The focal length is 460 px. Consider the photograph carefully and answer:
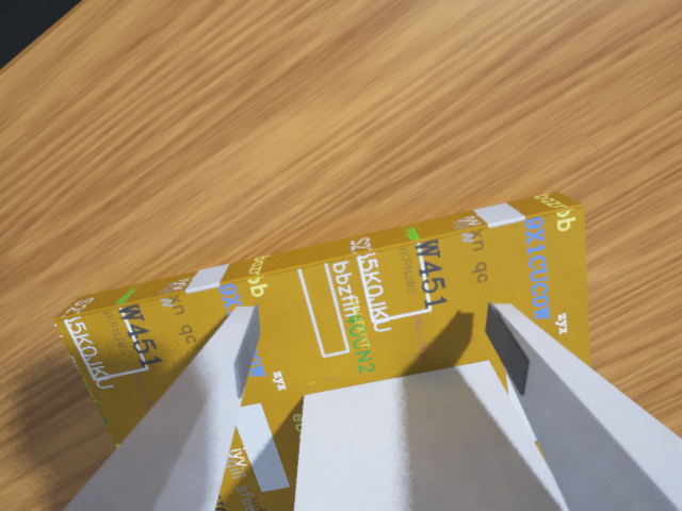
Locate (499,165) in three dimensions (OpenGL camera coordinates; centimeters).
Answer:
(5.4, 3.1, -16.0)

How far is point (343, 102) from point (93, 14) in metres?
0.080

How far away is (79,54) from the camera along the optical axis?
0.476ft

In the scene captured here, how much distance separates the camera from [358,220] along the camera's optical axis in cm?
16.6

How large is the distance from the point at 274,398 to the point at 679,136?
168 millimetres

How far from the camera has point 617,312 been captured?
181 millimetres

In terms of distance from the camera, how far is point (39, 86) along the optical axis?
0.148 meters

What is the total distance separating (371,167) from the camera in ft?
0.522

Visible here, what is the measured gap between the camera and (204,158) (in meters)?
0.157

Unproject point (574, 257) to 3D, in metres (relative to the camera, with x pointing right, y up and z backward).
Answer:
(0.077, -0.001, -0.153)

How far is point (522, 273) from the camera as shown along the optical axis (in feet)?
0.507

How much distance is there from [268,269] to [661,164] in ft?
0.460

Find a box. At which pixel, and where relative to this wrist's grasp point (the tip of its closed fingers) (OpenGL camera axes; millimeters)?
(421,447), offset (13, -36, 12)

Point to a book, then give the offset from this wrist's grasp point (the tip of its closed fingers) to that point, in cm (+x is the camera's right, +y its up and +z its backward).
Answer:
[335,324], offset (-1.2, -0.4, -1.3)

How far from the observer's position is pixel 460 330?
0.162 m

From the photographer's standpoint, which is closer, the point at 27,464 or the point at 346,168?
the point at 346,168

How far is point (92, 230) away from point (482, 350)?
0.476 feet

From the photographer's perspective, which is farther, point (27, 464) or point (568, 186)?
point (27, 464)

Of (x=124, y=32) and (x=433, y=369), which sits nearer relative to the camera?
(x=124, y=32)
